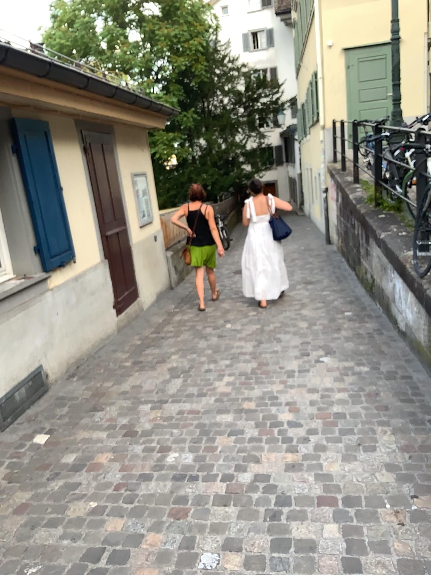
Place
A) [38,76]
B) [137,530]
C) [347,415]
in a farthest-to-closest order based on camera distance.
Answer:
[38,76] > [347,415] > [137,530]

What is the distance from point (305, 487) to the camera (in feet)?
7.88

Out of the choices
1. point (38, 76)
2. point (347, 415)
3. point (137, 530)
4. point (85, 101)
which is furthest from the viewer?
point (85, 101)

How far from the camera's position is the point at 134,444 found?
3.02 m

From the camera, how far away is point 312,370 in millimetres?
3928

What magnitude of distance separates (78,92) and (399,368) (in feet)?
11.8

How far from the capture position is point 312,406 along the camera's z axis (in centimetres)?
328

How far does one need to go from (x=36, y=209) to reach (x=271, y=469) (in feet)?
9.35

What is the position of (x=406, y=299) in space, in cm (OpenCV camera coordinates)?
(166, 11, 423)

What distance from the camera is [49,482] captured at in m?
2.69

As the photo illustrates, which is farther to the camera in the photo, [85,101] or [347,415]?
[85,101]

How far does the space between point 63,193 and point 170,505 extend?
3.14m

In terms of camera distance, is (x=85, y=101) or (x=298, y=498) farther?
(x=85, y=101)

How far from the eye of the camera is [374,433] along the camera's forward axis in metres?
2.84

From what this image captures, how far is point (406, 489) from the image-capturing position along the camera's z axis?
231 centimetres

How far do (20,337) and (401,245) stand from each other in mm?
3379

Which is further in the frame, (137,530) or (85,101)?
(85,101)

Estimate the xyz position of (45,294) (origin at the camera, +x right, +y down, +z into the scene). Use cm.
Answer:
(-144, 7, 405)

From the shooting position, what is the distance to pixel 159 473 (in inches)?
105

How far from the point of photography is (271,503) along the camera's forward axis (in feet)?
7.60

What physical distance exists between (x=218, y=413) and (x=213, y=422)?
13cm

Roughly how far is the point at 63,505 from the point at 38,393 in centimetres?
150

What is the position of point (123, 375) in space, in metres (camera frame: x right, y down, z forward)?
(-0.83, 0.79, 4.30)
